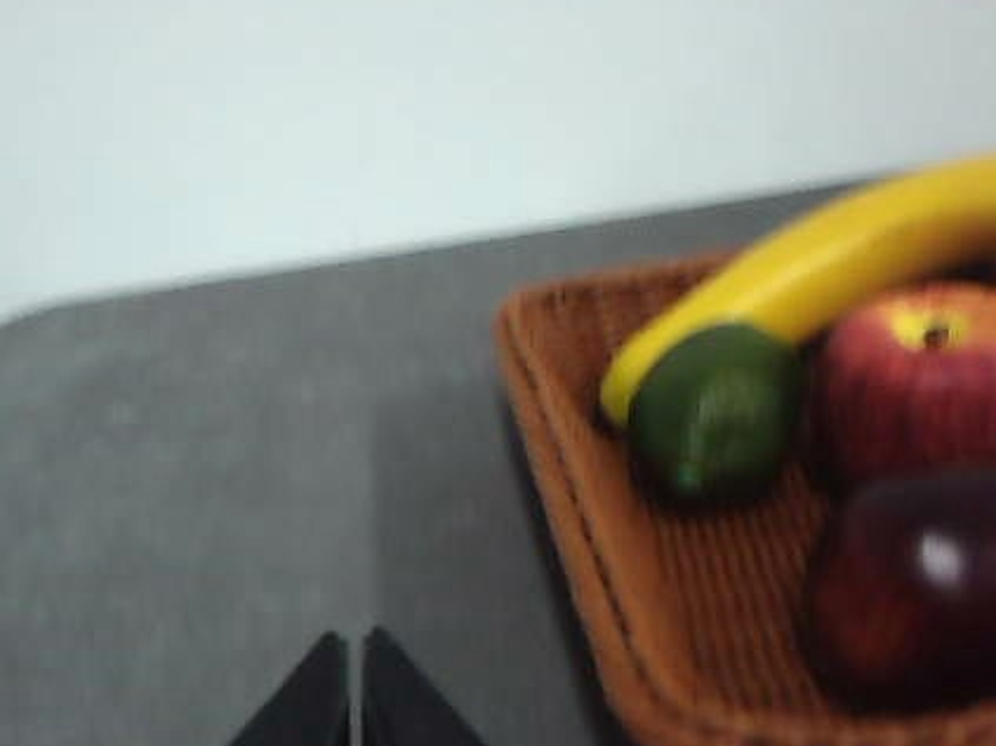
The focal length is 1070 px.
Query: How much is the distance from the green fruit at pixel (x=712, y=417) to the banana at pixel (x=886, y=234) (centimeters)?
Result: 11.7 cm
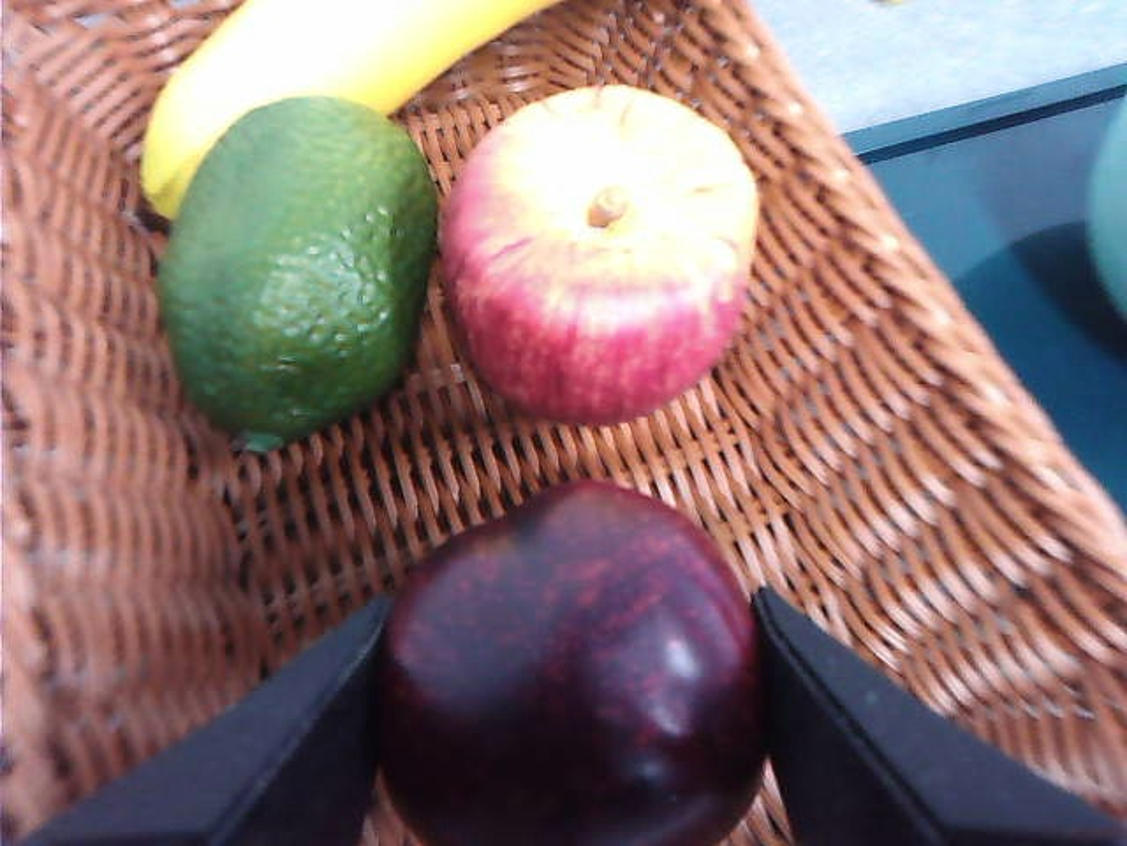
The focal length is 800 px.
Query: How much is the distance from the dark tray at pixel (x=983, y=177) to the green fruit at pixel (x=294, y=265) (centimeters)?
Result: 22.9 cm
